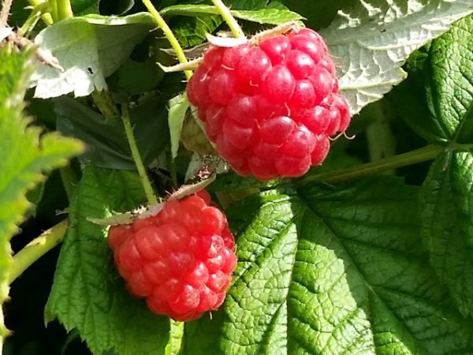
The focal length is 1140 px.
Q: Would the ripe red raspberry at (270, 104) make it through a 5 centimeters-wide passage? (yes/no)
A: yes
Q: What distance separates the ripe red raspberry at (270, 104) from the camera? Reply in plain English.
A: It's 13.7 centimeters away.
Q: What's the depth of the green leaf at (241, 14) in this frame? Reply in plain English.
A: It's about 14.8 centimeters away.
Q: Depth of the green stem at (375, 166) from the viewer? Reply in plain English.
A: Roughly 17.5 centimeters.
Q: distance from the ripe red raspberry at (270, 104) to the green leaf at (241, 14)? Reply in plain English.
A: That's roughly 1.7 centimeters.
